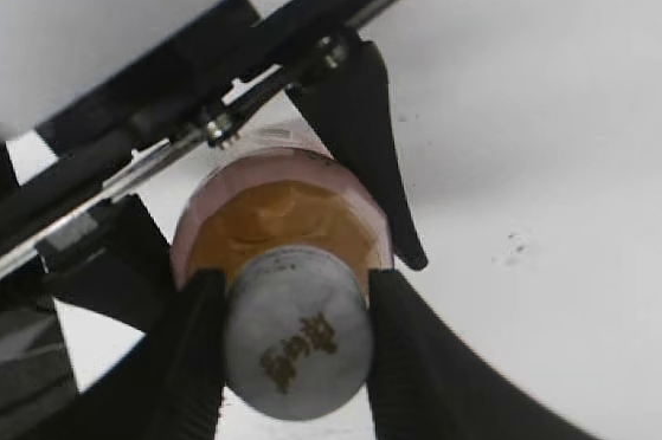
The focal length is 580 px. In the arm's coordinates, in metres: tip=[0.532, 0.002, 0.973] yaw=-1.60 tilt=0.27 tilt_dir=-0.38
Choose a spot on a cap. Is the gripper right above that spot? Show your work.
Cap: pixel (299, 336)
Where the gripper would land: (299, 316)
Offset right in the picture ≈ -0.002 m
Offset up in the picture ≈ 0.003 m
Picture right, in the arm's axes = (cos(yaw), sin(yaw)) = (cos(-1.60), sin(-1.60)) = (-0.029, -1.000)
Picture up, in the arm's axes = (-sin(yaw), cos(yaw)) = (1.000, -0.029)
Move = offset right × picture right + offset up × picture up = -0.002 × (-0.029, -1.000) + 0.003 × (1.000, -0.029) = (0.003, 0.002) m
New position = tip + move = (0.532, 0.002) + (0.003, 0.002) = (0.535, 0.004) m
Distance to move = √(0.003² + 0.002²) = 0.004 m
Lined up (within 0.02 m)? 0.004 < 0.02, so yes
